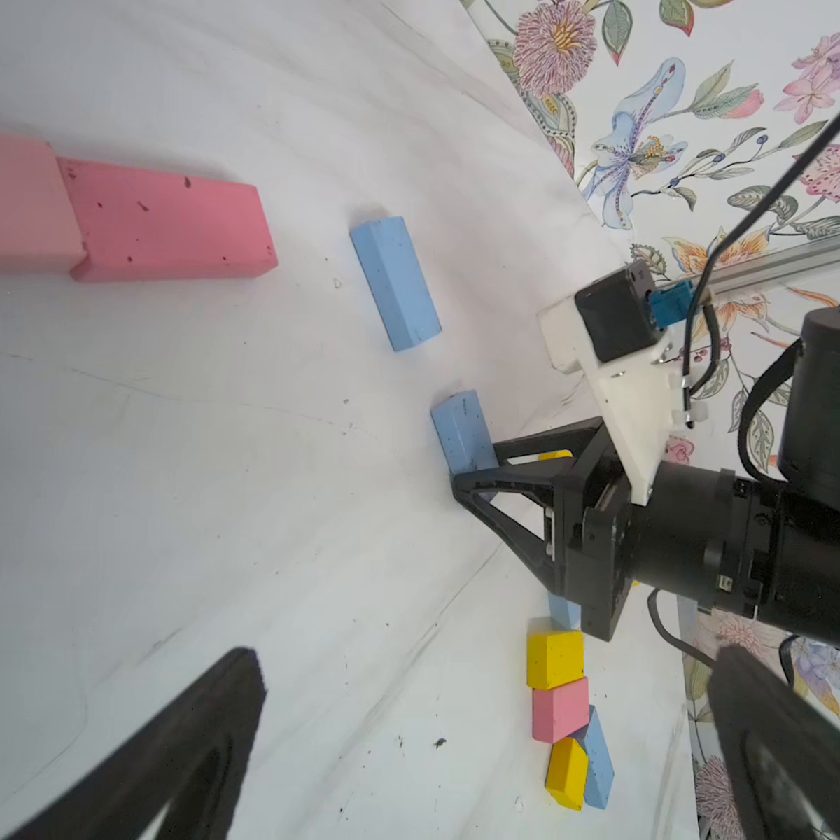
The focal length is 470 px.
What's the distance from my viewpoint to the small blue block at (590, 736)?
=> 341 millimetres
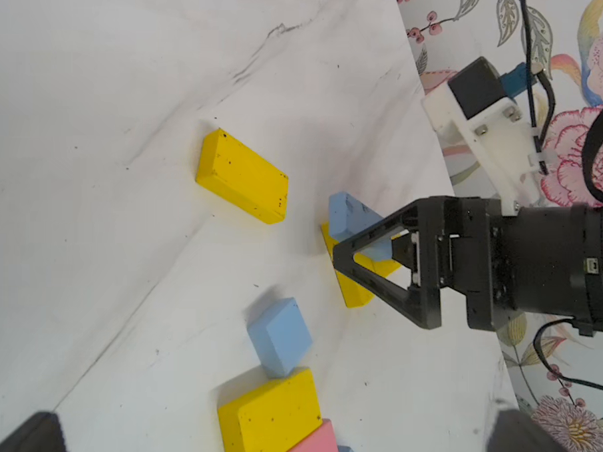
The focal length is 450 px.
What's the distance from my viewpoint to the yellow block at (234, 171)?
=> 255 millimetres
